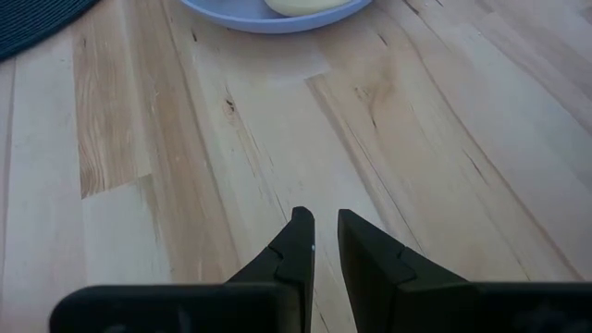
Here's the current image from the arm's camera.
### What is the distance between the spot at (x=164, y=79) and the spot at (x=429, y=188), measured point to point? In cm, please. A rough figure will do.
19

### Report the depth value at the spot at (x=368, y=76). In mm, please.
199

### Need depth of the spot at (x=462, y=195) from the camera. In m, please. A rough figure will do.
0.16

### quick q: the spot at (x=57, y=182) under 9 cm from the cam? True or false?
False.

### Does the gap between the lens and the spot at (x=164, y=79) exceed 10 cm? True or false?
True.

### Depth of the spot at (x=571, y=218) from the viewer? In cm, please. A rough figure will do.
15

